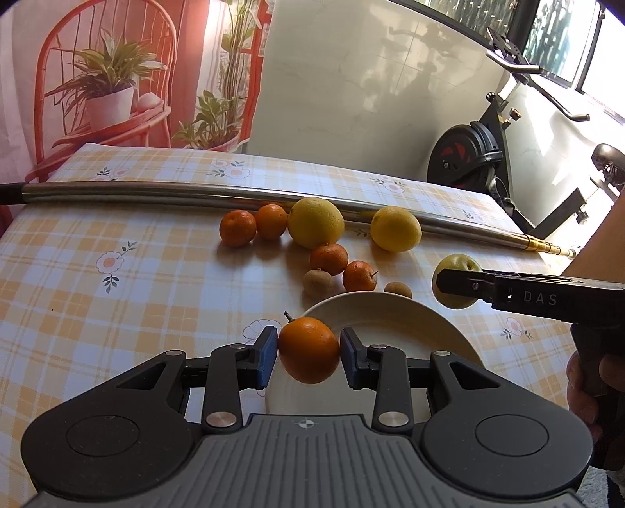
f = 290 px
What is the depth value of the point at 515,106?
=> Depth: 102.7 cm.
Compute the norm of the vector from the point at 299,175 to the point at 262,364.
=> The distance is about 38.0 cm.
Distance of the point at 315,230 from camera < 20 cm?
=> no
